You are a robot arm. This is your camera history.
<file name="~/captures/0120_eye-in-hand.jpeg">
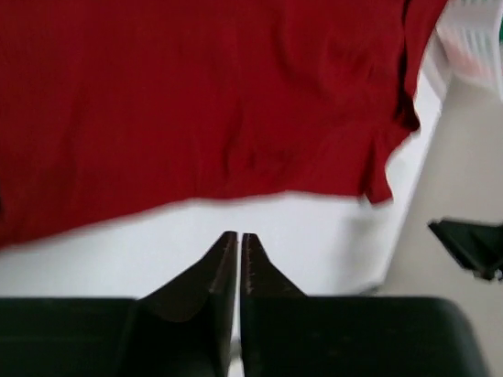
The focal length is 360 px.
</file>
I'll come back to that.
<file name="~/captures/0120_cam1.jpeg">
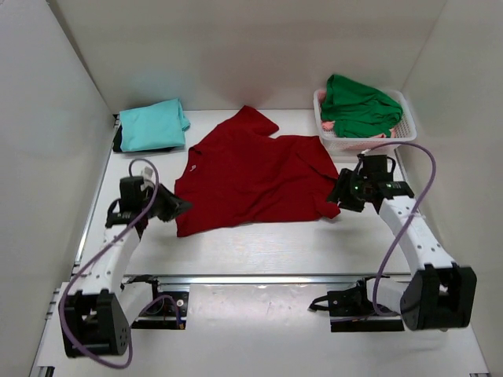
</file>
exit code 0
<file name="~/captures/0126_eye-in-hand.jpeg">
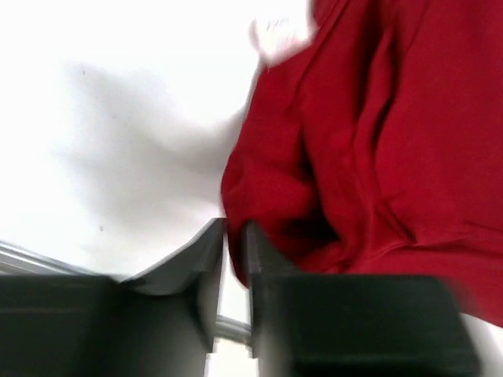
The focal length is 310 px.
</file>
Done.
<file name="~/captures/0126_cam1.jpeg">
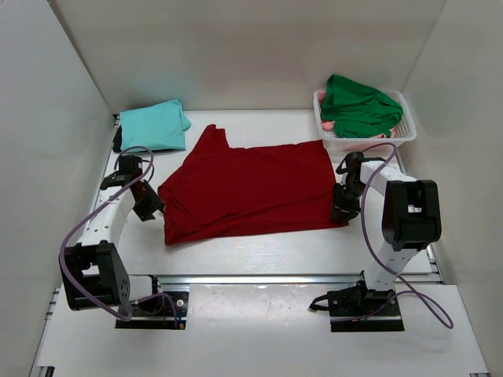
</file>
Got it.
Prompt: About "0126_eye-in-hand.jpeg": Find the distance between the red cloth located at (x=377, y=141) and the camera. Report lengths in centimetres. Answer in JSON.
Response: {"value_cm": 19.2}

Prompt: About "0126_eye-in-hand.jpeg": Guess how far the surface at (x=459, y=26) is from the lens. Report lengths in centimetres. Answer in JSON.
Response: {"value_cm": 16.8}

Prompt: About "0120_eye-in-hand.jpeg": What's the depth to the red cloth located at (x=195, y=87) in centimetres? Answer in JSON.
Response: {"value_cm": 24.8}

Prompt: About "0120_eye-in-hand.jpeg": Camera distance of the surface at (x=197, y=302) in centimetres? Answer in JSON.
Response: {"value_cm": 7.7}

